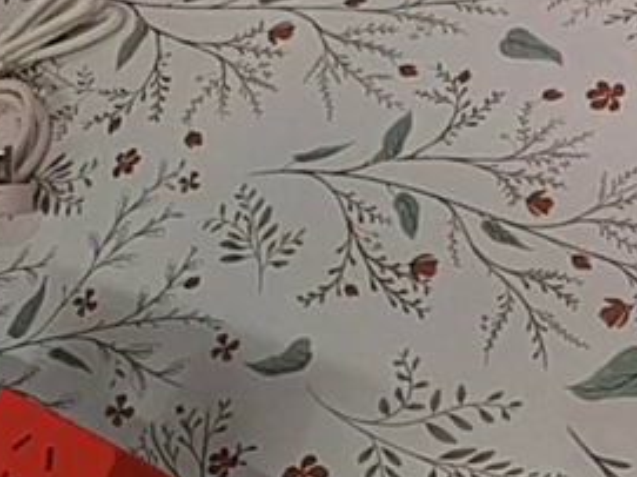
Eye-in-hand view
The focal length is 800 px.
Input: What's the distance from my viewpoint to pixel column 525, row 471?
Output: About 261 mm.
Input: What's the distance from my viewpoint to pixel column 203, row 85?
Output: About 412 mm.
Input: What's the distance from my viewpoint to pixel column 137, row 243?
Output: About 375 mm.
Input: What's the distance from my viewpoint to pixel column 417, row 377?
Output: About 293 mm.
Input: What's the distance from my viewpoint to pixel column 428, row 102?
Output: About 356 mm.
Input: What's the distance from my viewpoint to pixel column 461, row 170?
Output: About 332 mm.
